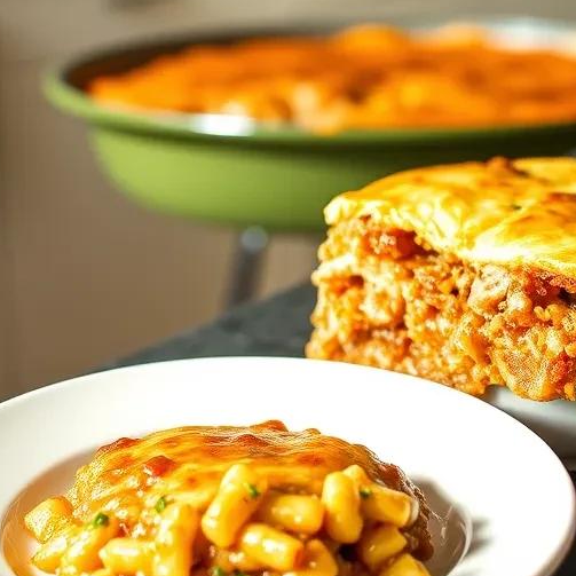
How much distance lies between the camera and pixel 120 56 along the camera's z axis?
165 centimetres

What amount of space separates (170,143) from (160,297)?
4.98 feet

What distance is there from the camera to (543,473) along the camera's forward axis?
22.4 inches

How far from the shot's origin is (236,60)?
1683 millimetres

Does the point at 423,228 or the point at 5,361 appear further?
the point at 5,361

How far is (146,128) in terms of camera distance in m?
1.32

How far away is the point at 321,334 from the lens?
0.73 metres

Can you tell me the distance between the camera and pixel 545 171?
0.79m

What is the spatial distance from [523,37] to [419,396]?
1.28m

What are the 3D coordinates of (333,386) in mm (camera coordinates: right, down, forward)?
(21, 45, 671)

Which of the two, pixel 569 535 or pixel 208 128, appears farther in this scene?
pixel 208 128

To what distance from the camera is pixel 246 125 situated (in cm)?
126

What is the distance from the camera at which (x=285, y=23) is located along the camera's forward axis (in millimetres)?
1893

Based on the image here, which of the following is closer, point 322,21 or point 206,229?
point 322,21

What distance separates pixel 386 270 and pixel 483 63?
102 cm

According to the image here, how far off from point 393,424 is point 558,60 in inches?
45.0

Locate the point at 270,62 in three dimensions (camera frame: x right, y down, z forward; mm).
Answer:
(-20, -264, 1690)

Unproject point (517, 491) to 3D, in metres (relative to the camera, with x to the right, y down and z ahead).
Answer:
(0.09, 0.08, 0.57)

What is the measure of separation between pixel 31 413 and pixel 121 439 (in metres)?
0.06

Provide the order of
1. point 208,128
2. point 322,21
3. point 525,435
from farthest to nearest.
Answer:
point 322,21
point 208,128
point 525,435

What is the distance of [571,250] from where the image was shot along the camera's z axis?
647mm

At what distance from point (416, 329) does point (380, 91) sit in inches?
34.2

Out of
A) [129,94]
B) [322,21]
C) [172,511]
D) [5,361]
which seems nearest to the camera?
[172,511]
